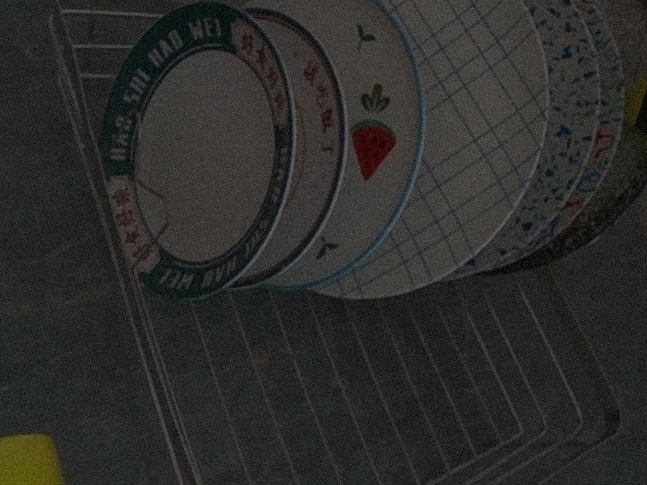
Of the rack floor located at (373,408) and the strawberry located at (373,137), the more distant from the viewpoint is the rack floor.
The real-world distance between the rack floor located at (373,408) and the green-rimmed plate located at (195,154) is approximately 9 in.
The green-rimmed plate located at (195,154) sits 15 in from the camera.
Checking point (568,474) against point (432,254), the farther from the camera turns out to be point (568,474).
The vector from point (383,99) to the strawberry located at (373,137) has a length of 1 in.
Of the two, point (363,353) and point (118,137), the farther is point (363,353).
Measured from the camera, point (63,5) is 20 in away.
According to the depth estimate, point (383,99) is 15 in from the camera.
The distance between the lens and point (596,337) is 25 in.
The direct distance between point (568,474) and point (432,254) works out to 11 in.
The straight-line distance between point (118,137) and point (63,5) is 6 in.
